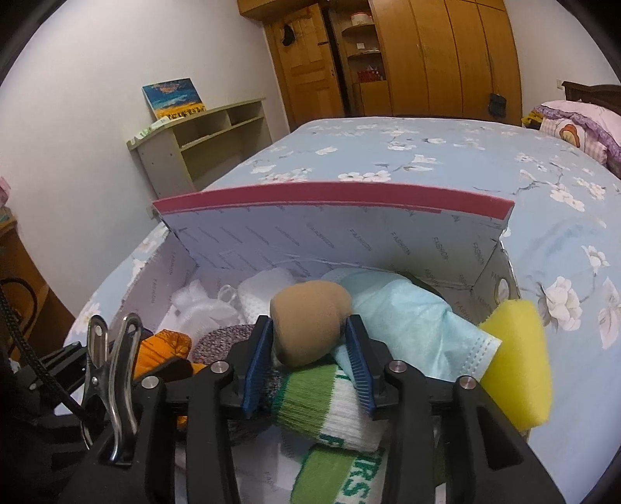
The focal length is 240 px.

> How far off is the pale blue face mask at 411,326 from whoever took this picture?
9.0 cm.
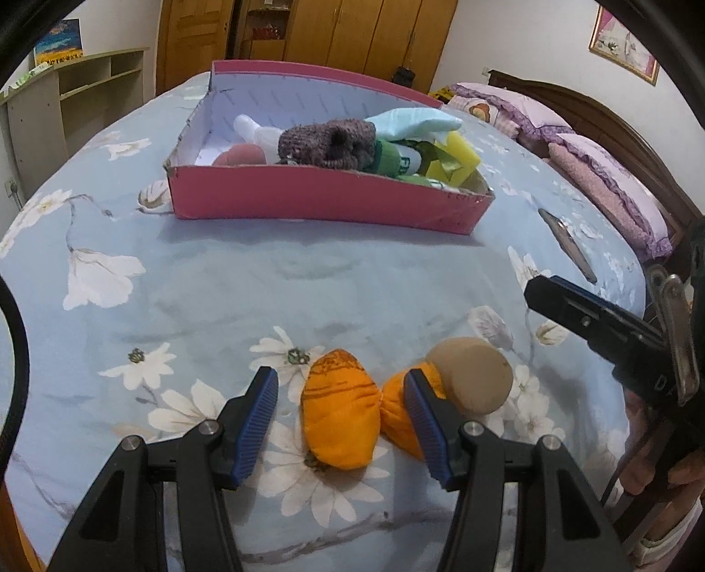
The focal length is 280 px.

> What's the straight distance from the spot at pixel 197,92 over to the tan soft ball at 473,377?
79.6 cm.
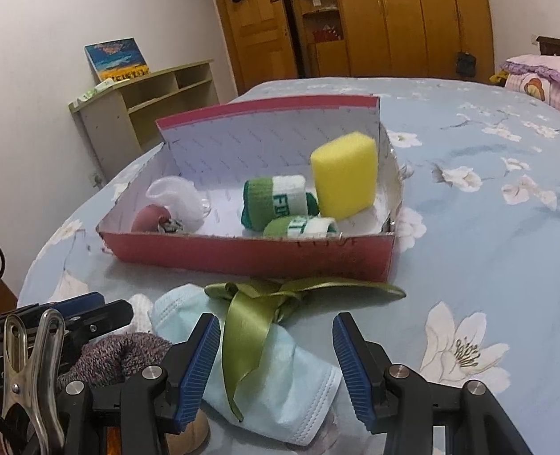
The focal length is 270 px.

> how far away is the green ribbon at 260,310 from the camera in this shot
14.2 cm.
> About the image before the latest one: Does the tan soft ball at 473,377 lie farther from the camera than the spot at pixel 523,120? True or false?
False.
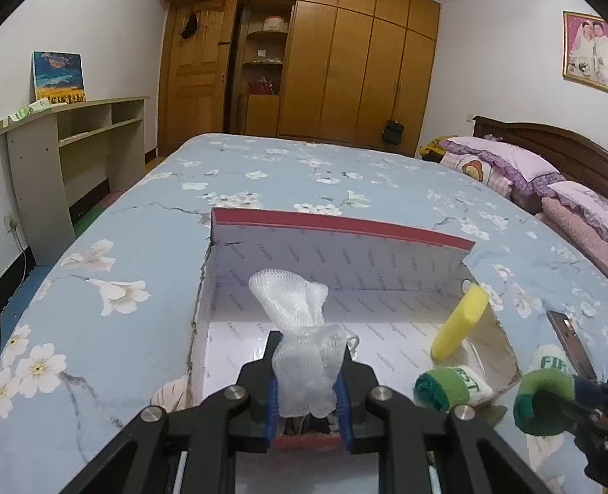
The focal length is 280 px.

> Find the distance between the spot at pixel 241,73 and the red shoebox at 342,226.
321.7 cm.
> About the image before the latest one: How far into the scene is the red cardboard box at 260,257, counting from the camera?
19.5 cm.
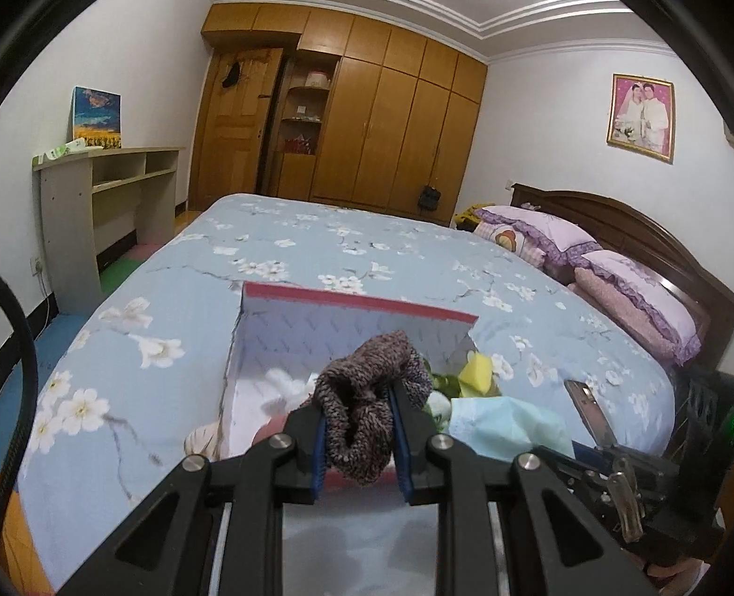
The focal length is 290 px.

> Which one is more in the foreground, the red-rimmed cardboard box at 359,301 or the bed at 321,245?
The red-rimmed cardboard box.
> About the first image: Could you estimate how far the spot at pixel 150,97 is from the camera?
102.2 cm.
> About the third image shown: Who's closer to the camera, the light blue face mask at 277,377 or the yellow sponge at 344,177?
The light blue face mask.
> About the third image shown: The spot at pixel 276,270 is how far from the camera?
20.2 cm.
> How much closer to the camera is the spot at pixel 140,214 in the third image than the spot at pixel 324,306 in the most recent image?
4.6 cm.
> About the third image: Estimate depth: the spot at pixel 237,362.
12.0 cm.
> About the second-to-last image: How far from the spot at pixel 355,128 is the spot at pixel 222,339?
293.2 cm.
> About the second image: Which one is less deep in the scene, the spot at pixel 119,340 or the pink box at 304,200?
The spot at pixel 119,340.
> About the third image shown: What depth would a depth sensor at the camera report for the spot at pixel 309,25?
254.6 cm.
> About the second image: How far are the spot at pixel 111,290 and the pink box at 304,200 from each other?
14.5 cm.
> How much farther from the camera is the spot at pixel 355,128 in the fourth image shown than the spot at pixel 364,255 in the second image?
253.7 cm.
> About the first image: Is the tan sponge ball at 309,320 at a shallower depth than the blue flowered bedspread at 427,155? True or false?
True.
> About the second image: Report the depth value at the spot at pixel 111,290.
12.0 cm.
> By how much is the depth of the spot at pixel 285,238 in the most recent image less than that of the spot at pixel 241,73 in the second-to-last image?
191.3 cm.
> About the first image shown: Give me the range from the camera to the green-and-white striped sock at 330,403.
8.8 cm.
